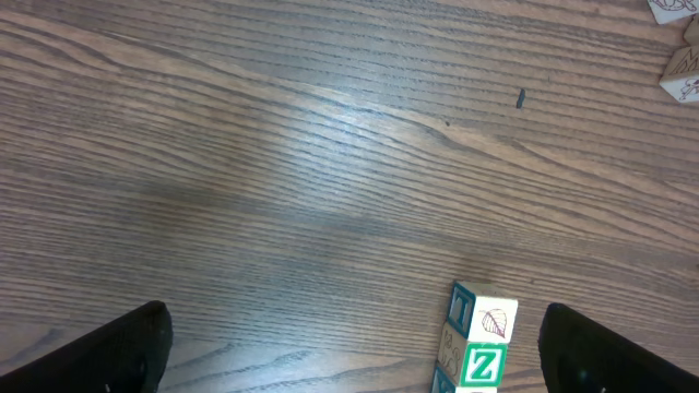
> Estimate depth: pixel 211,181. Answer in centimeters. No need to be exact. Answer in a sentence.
Pixel 211,181 has a depth from the camera of 20 cm.
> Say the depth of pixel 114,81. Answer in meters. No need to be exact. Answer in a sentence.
The estimated depth of pixel 114,81 from the camera is 0.19 m.
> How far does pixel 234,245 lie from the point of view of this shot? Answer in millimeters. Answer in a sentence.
Measured from the camera, pixel 234,245 is 211 mm away.
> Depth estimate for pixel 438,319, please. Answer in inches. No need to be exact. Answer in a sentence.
Seen from the camera, pixel 438,319 lies at a depth of 10 in.
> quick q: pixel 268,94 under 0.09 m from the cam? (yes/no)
no
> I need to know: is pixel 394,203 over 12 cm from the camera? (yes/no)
yes
